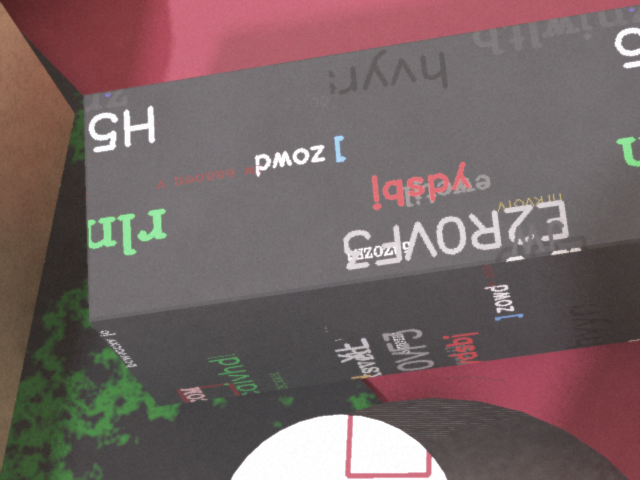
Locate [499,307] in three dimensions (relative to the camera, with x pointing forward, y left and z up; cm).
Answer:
(52.4, -5.0, -1.9)

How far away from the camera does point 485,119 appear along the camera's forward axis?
1.682ft

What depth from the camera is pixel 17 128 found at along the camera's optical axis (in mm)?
578

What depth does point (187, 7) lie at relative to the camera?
63.7cm

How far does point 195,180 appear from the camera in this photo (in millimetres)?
522

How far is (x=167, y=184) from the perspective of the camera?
20.61 inches

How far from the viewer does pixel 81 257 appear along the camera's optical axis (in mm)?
603

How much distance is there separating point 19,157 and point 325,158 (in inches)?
4.47

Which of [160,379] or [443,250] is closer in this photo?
[443,250]

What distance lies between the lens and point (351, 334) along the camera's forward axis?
0.53m

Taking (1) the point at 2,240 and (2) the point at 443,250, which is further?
(1) the point at 2,240

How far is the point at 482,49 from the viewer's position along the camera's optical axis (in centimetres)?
52.2

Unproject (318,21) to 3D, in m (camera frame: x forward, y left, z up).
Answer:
(0.625, 0.001, 0.073)

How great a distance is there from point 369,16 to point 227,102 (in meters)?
0.11

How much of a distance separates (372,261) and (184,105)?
7.5 cm

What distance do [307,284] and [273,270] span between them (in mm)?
11

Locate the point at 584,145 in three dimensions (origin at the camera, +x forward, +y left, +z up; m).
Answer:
(0.504, -0.071, 0.025)

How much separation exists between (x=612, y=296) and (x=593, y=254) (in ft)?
0.10

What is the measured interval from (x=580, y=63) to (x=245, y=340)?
4.78 inches

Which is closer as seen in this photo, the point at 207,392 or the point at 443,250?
the point at 443,250

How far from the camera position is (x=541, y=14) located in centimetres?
61.0
